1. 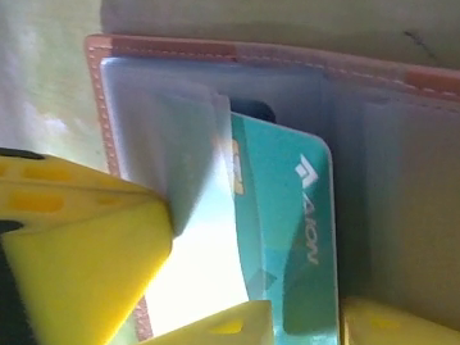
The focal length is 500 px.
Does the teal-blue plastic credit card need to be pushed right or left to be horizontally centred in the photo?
left
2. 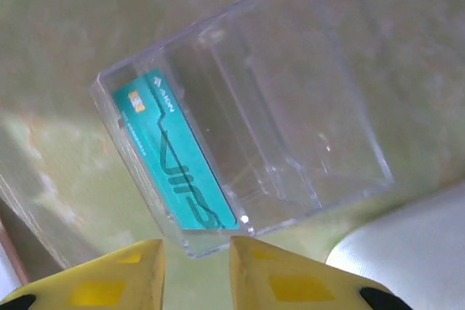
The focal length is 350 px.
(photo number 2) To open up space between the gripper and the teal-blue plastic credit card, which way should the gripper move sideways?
right
